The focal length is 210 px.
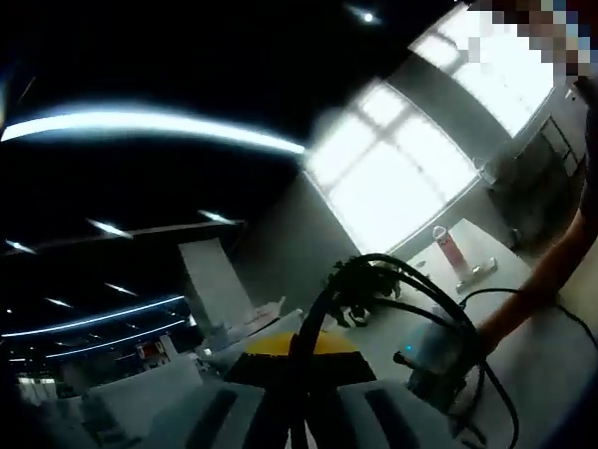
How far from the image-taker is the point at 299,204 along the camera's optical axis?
312.1 cm

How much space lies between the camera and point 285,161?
9.698 ft

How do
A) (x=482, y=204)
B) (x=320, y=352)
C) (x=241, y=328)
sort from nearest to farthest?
(x=320, y=352) < (x=241, y=328) < (x=482, y=204)

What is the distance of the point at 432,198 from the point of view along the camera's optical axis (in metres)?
2.03

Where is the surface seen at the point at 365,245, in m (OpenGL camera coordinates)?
(0.846, -0.264, -2.569)

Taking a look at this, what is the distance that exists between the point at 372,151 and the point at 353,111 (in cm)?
62.1

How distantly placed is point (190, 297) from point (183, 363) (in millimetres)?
2706

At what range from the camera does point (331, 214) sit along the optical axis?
109.93 inches

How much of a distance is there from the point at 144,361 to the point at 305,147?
6.01m

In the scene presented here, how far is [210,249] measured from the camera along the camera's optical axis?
3.13 metres

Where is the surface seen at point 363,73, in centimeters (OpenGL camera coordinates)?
(82.2, 194.5, -210.9)

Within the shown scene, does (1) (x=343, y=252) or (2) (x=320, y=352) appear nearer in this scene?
(2) (x=320, y=352)

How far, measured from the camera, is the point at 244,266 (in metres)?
4.08

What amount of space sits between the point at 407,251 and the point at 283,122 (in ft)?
7.07

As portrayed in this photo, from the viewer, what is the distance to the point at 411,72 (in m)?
1.82

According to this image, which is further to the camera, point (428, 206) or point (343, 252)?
point (343, 252)

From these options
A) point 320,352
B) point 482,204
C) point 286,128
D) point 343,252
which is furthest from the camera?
point 343,252

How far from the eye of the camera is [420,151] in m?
2.03

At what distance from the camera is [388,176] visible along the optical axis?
2.32 meters

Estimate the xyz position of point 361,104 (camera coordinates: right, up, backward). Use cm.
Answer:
(81.6, 157.5, -235.7)

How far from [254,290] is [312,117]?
319.5 cm

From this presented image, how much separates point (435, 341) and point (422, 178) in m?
2.39

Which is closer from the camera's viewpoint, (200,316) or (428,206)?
(428,206)
